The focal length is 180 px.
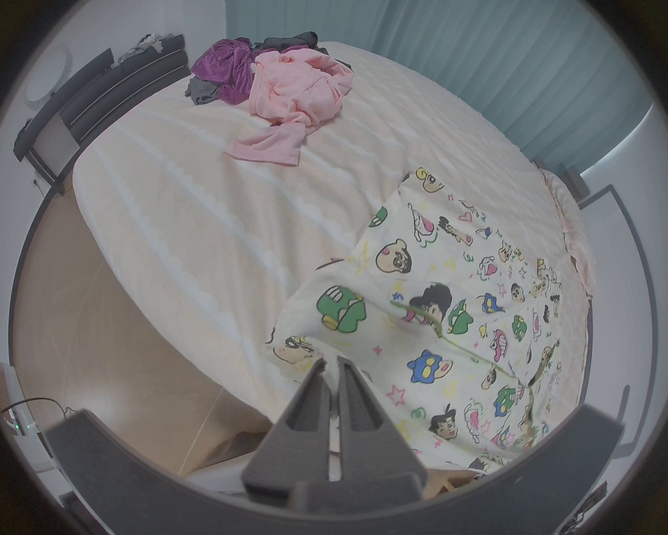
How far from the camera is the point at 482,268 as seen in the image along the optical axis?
0.706ft

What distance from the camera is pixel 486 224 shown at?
24.0 cm

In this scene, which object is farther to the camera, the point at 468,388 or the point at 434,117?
the point at 434,117

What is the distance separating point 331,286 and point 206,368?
0.155 meters

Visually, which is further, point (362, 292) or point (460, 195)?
point (460, 195)

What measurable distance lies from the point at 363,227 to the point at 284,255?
0.095 m

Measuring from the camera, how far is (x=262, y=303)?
0.161 metres

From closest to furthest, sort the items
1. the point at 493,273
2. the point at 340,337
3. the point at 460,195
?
the point at 340,337 → the point at 493,273 → the point at 460,195

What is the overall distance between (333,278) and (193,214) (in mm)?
180

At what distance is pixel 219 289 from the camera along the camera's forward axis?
157mm

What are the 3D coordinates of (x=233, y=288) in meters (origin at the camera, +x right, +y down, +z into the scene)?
(-0.096, 0.020, 0.160)

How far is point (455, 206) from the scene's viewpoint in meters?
0.232

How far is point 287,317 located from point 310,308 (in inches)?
0.83

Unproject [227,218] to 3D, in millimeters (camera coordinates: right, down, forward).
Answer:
(-118, -54, 179)

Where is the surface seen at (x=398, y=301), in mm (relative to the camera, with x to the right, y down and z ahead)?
(62, 33, 165)

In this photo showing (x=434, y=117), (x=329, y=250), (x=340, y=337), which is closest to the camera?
(x=340, y=337)

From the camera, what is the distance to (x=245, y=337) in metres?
0.150

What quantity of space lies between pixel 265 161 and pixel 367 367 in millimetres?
268

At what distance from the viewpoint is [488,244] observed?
233mm

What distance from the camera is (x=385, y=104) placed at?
331mm

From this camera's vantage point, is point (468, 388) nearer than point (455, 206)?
Yes

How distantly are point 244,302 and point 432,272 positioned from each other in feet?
0.680

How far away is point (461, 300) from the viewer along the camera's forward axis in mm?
192
